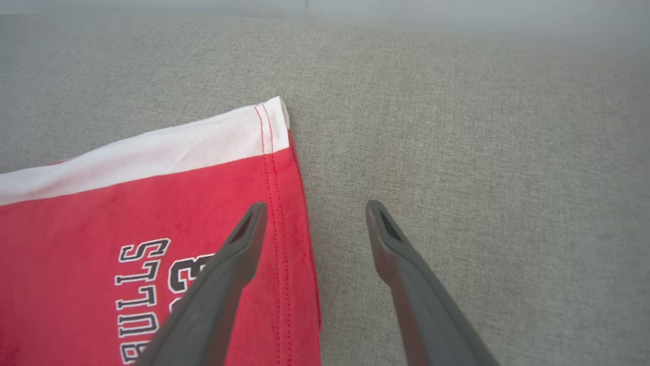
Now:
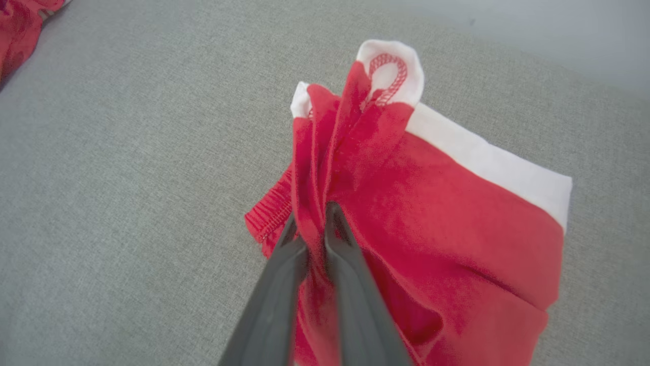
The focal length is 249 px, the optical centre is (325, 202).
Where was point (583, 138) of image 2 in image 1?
[345, 100]
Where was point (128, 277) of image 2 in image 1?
out of view
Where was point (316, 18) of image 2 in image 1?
[102, 58]
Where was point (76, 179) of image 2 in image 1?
out of view
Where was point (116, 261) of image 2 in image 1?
out of view
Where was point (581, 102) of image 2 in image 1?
[345, 63]
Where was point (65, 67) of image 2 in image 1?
out of view
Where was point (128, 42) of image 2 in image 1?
out of view
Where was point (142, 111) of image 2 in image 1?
out of view
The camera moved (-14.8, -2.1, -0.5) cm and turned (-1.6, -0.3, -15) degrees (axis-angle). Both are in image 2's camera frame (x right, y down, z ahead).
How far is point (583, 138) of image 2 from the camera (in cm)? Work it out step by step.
In image 1: (345, 100)
Lens distortion: too large to triangulate
Depth ≈ 16.4 cm
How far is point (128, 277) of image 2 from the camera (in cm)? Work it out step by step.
In image 1: out of view, so can't triangulate
Depth ≈ 17.0 cm
